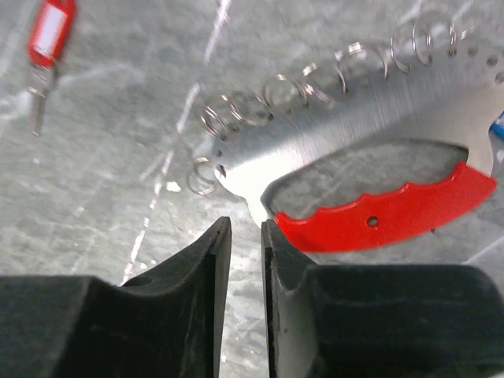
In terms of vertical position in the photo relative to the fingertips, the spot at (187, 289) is further down.
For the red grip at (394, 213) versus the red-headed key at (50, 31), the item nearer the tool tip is the red grip.
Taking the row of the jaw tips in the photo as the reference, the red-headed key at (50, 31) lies above it.
